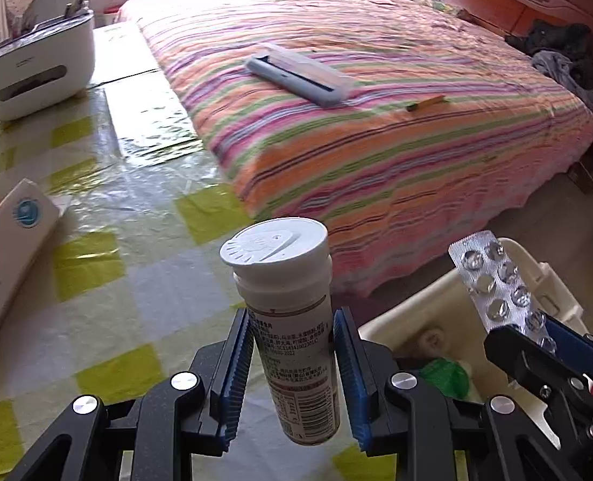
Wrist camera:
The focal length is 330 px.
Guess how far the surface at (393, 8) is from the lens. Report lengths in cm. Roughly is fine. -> About 119 cm.
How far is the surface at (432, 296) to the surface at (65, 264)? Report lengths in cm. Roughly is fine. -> About 27 cm.
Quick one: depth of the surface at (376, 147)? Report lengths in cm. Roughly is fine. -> About 38 cm.
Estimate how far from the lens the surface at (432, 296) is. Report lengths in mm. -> About 218 mm.
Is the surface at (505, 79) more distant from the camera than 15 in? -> Yep.
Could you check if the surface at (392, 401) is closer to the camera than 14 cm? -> Yep.
